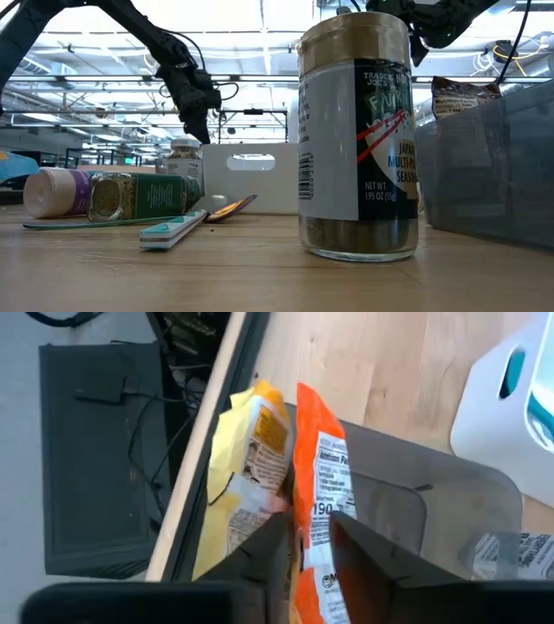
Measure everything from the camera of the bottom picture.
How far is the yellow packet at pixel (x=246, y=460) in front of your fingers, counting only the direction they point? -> 0.9 centimeters
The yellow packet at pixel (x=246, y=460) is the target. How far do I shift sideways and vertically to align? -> left by 2.3 centimeters; up by 2.1 centimeters
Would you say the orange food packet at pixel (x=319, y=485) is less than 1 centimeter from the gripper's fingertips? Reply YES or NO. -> NO
